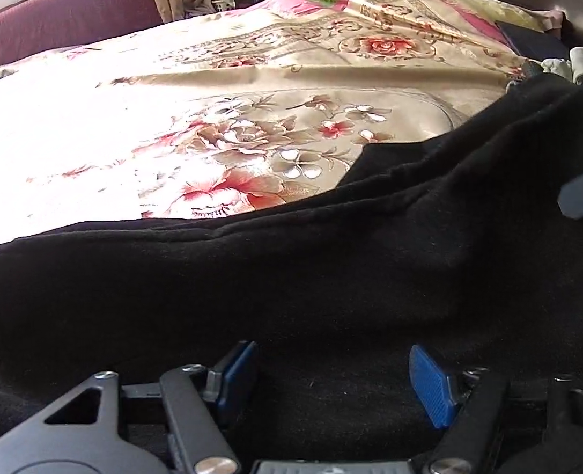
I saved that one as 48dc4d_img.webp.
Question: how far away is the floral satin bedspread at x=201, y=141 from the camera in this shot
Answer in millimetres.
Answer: The floral satin bedspread at x=201, y=141 lies at roughly 384 mm from the camera.

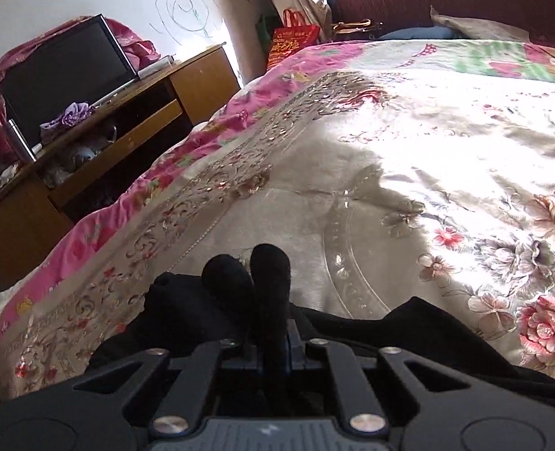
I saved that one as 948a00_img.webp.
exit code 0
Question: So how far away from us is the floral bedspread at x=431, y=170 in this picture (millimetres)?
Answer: The floral bedspread at x=431, y=170 appears at a camera distance of 406 mm.

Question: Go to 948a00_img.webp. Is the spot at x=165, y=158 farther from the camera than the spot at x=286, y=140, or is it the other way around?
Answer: From the camera's viewpoint, the farther of the spot at x=165, y=158 and the spot at x=286, y=140 is the spot at x=165, y=158.

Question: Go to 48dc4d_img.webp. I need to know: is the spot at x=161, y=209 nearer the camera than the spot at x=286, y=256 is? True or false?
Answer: false

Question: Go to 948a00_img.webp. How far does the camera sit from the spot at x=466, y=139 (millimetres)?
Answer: By my estimate, the spot at x=466, y=139 is 442 mm from the camera.

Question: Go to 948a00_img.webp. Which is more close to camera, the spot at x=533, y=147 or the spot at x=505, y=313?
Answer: Depth-wise, of the spot at x=533, y=147 and the spot at x=505, y=313, the nearer is the spot at x=505, y=313.

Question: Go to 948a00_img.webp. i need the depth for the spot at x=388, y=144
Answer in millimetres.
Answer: Measured from the camera, the spot at x=388, y=144 is 475 mm away.

